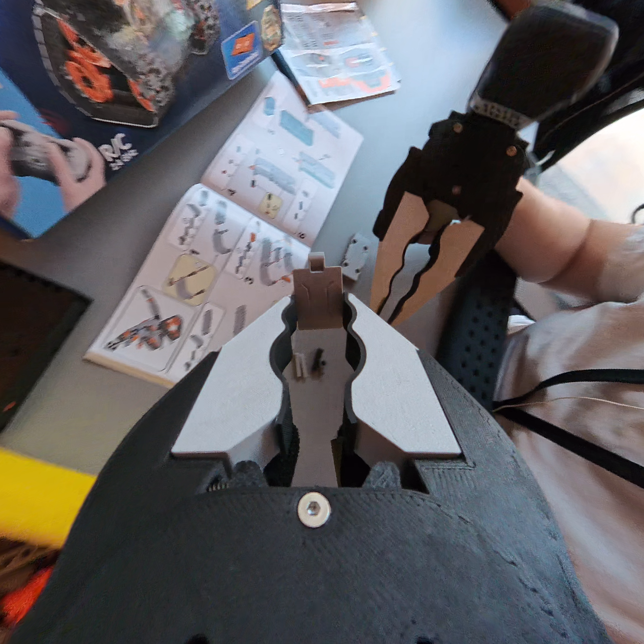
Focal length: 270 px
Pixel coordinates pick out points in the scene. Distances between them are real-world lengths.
The segment joining the spot at 451,352 and the spot at 188,417 has a length of 12.9 inches.
Between the spot at 578,469 and the spot at 188,417, the lens is nearest to the spot at 188,417.
The range offset of the spot at 21,138 beyond the spot at 479,435 is 3.7 inches.
Along the depth axis, the spot at 520,403 lies beyond the spot at 277,241 by 1.9 inches.
The camera sees the spot at 451,352 at a depth of 13.1 inches.
